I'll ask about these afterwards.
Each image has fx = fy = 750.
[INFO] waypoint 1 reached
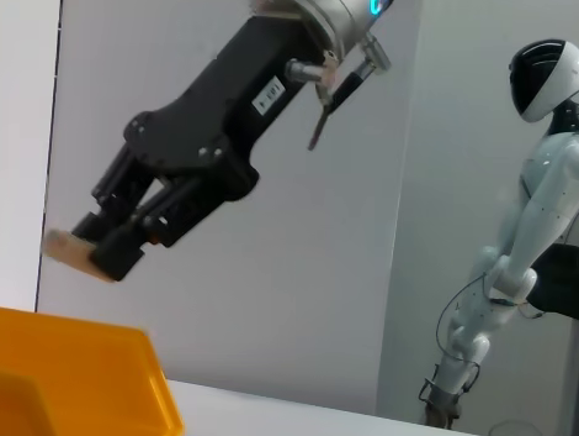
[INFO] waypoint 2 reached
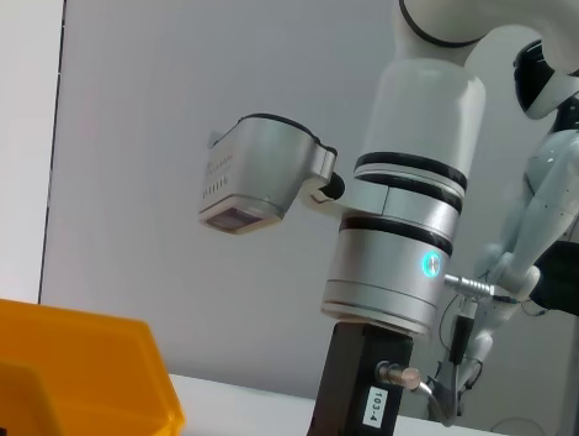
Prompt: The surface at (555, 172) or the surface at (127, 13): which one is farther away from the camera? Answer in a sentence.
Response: From the camera's viewpoint, the farther of the surface at (555, 172) and the surface at (127, 13) is the surface at (555, 172).

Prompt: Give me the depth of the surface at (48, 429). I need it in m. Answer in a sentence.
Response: Seen from the camera, the surface at (48, 429) lies at a depth of 0.36m.

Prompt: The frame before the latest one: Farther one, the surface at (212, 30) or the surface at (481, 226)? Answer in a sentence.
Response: Of the surface at (212, 30) and the surface at (481, 226), the more remote from the camera is the surface at (481, 226).

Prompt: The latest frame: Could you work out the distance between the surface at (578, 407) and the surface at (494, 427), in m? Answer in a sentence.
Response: The segment joining the surface at (578, 407) and the surface at (494, 427) has a length of 0.25m.

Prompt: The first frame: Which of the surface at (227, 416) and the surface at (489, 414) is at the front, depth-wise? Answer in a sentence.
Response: Between the surface at (227, 416) and the surface at (489, 414), the one that comes first in depth is the surface at (227, 416).

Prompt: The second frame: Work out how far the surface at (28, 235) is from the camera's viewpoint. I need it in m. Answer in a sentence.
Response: From where the picture was taken, the surface at (28, 235) is about 0.82m away.

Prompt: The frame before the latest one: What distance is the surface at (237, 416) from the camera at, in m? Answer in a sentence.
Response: The distance between the camera and the surface at (237, 416) comes out to 0.71m.

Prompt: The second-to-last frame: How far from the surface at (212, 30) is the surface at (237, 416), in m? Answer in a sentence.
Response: The vector from the surface at (237, 416) to the surface at (212, 30) has a length of 0.41m.

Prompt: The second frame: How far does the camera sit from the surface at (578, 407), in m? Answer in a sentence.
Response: Looking through the camera, the surface at (578, 407) is about 1.91m away.

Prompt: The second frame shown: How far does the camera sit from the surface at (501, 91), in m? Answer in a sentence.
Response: Measured from the camera, the surface at (501, 91) is 2.03m away.

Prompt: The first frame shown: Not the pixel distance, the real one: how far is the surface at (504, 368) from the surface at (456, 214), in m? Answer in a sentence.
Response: distance from the surface at (504, 368) to the surface at (456, 214) is roughly 0.44m

